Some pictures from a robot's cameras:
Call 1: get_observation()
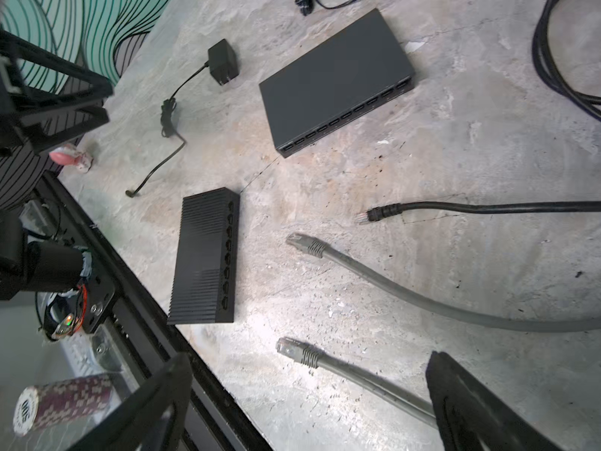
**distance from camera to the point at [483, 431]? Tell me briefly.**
Estimated at 5.9cm.

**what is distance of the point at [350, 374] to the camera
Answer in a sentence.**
I'd say 21.0cm.

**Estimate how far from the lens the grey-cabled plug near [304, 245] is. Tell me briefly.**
Looks like 25.2cm.

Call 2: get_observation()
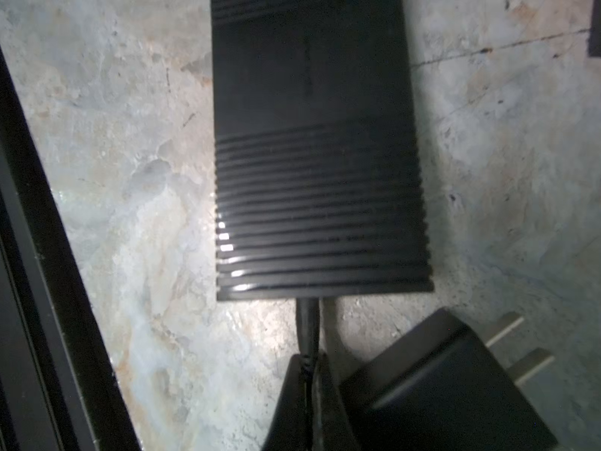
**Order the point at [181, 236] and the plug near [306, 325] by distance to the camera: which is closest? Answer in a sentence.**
The plug near [306, 325] is in front.

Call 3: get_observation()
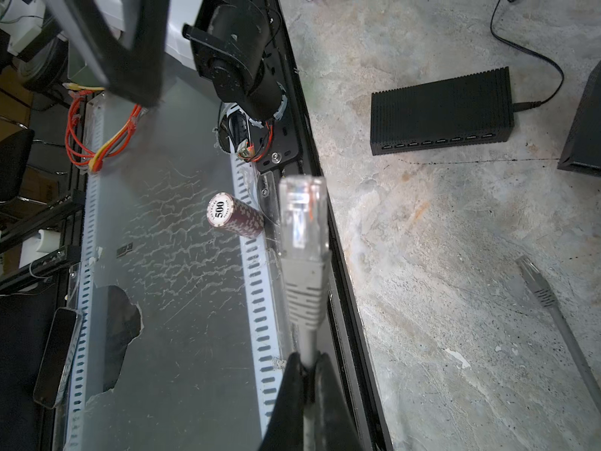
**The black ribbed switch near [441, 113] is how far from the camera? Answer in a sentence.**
It's roughly 27.0cm from the lens.

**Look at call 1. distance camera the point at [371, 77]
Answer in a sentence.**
The point at [371, 77] sits about 25.7cm away.

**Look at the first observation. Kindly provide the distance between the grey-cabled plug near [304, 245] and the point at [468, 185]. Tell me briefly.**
Roughly 15.5cm in a straight line.

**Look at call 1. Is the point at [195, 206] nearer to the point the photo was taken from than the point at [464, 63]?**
no

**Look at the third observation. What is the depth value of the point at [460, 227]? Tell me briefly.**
Looks like 26.3cm.

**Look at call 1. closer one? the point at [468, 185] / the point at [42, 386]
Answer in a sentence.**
The point at [468, 185] sits closer.

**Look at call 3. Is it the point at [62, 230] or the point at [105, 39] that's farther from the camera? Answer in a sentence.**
The point at [62, 230] is the more distant one.

